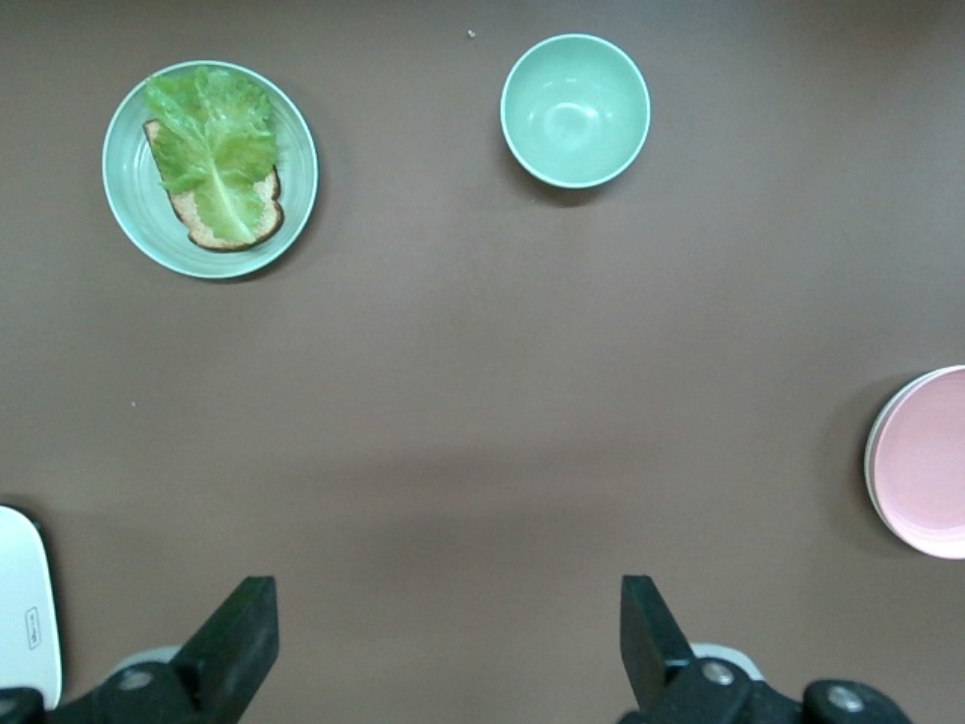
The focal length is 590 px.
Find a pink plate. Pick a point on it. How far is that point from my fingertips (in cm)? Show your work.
Where the fingertips would meet: pixel (450, 589), depth ≈ 16.4 cm
Pink plate: pixel (915, 445), depth ≈ 58.9 cm
Forward = object depth - fingertip depth = 58.9 - 16.4 = 42.5 cm
Right of the fingertips ≈ 44.7 cm
Down from the fingertips ≈ 1.6 cm
Total distance = sqrt(forward^2 + right^2 + down^2) = sqrt(42.5^2 + 44.7^2 + 1.6^2) = 61.7 cm
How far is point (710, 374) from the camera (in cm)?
59.4
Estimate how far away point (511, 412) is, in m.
0.592
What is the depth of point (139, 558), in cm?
59.7
